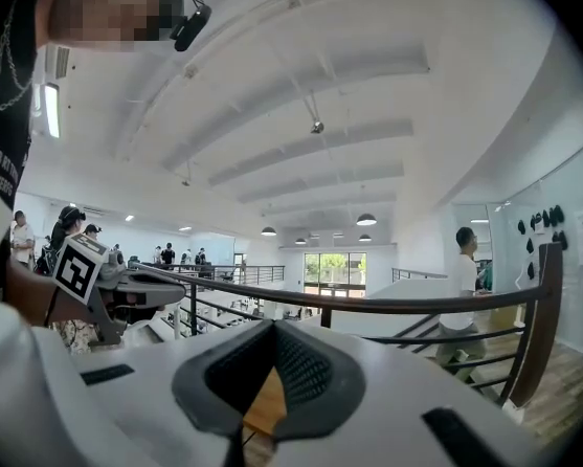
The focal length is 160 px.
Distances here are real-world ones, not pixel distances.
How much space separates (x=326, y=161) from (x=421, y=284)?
335.2 cm

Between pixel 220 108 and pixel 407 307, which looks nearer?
pixel 407 307

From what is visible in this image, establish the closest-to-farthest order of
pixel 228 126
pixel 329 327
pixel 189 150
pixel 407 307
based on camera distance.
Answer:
pixel 407 307 → pixel 329 327 → pixel 228 126 → pixel 189 150

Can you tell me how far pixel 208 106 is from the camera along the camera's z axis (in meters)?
1.994

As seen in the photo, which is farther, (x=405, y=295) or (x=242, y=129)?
(x=242, y=129)

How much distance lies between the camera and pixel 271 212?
20.667 ft

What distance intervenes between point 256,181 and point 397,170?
4083 mm

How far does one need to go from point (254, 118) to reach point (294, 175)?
7.795 feet

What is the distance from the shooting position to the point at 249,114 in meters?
2.219

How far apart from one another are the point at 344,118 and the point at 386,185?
2890 mm

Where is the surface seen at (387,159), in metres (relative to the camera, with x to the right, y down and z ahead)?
(2.447, -1.859, 3.532)

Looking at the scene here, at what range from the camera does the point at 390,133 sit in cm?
262.6

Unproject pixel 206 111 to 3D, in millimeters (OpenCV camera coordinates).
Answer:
(-1389, -2100, 2090)

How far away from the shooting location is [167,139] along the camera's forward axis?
8.030ft

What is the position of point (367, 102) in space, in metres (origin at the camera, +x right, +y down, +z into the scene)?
(1.300, -2.166, 2.093)

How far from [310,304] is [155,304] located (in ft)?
2.856

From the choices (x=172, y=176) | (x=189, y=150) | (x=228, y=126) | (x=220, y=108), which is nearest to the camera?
(x=220, y=108)

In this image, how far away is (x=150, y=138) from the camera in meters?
2.222

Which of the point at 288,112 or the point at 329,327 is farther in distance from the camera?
the point at 288,112

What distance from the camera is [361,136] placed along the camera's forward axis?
2.866 m

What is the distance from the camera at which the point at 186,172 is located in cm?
380.6

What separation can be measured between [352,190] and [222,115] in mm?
4219

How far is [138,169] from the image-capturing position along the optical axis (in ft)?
9.365
